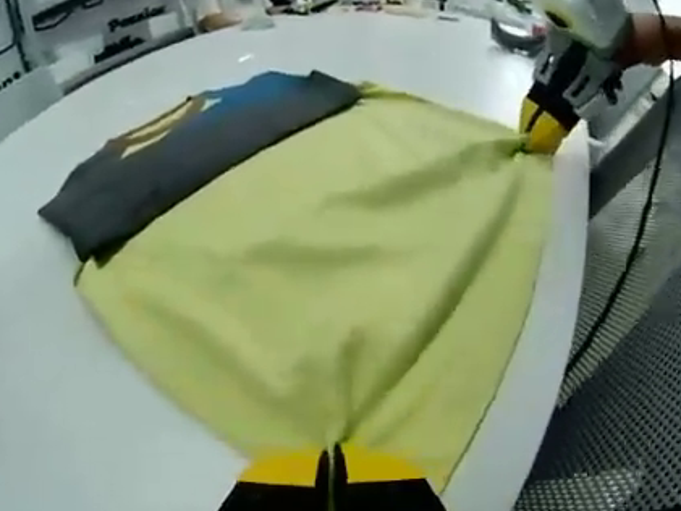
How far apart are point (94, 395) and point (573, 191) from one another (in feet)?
1.183

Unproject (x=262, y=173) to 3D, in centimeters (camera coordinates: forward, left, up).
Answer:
(24.2, 5.6, 6.0)

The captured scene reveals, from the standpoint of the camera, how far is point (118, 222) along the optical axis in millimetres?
202

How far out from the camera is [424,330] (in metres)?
0.147

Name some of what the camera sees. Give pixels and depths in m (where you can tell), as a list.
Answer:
- black cable (639, 233)
- white round table (41, 427): 0.108 m
- dark folded cloth (194, 146): 0.276 m

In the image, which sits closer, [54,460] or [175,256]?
[54,460]

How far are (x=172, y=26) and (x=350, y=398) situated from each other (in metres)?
2.605

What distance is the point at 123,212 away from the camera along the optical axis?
0.211m

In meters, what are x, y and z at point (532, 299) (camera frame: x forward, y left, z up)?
(0.164, -0.104, -0.021)

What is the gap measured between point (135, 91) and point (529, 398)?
0.690 m

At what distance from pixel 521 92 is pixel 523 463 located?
494mm

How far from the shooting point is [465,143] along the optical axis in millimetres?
267

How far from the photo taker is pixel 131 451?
109mm

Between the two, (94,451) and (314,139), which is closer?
(94,451)

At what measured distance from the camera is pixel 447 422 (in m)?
0.119

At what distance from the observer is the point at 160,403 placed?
125 mm

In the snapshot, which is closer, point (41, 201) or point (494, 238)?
point (494, 238)

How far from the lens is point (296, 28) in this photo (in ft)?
2.666
